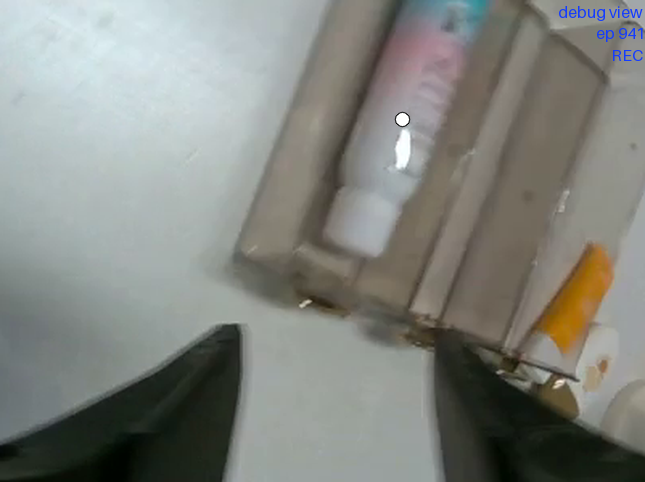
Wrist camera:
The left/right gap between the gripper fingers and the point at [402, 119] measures 1.1 inches right.
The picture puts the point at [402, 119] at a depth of 12.8 inches.
